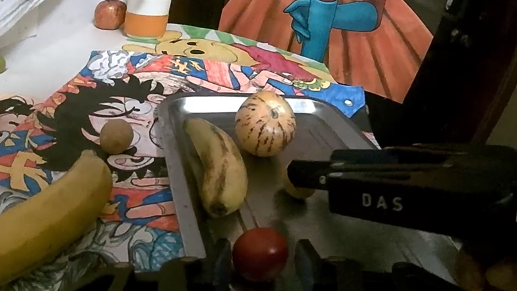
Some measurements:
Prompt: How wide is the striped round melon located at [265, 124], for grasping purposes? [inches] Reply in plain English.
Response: The real width of the striped round melon located at [265, 124] is roughly 1.9 inches.

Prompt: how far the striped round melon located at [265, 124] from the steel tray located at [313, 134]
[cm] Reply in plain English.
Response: In the real scene, the striped round melon located at [265, 124] and the steel tray located at [313, 134] are separated by 9.4 centimeters, point to point.

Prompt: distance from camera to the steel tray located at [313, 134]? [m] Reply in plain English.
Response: Relative to the camera, the steel tray located at [313, 134] sits at a depth of 0.313 meters.

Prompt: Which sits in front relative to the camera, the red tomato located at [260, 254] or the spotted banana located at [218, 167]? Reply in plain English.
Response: For the red tomato located at [260, 254] versus the spotted banana located at [218, 167], closer to the camera is the red tomato.

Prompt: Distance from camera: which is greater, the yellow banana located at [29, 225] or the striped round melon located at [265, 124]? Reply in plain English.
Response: Of the yellow banana located at [29, 225] and the striped round melon located at [265, 124], the more distant from the viewpoint is the striped round melon.

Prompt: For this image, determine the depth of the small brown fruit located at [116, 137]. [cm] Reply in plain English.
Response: The camera sees the small brown fruit located at [116, 137] at a depth of 20.8 centimeters.

